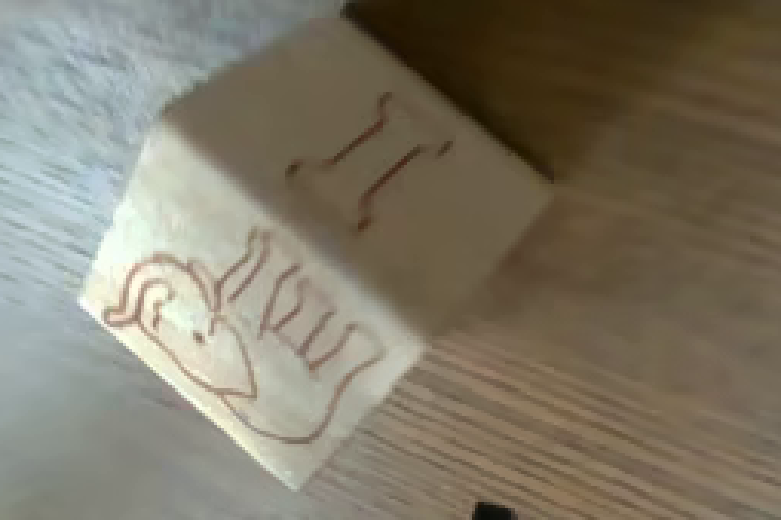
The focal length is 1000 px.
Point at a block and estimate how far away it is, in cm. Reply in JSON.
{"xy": [329, 203], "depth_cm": 8.7}
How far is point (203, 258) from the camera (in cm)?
8.9
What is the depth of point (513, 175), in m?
0.101
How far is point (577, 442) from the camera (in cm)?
11.8
